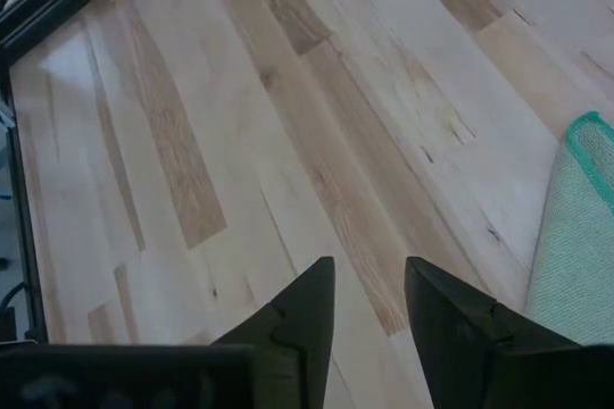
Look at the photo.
is the robot's hand on the left or right of the sage green towel located at (612, 293) in this shot? -> left
In the camera frame, which vertical direction should the end effector take to avoid the sage green towel located at (612, 293): down or up? -> up
